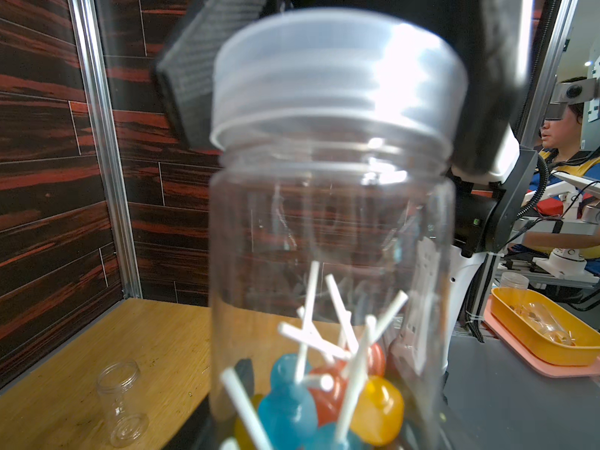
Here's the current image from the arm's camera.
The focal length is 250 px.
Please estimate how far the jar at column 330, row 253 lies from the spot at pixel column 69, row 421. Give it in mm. 638
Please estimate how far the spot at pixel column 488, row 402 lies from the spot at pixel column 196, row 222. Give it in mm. 793
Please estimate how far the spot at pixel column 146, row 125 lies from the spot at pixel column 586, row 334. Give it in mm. 1205
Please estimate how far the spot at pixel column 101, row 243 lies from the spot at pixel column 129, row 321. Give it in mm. 214
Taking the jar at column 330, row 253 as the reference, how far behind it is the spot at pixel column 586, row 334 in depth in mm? 503
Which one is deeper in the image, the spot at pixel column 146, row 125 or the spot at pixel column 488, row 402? spot at pixel column 146, row 125
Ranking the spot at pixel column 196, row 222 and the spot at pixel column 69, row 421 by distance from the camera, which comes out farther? spot at pixel column 196, row 222
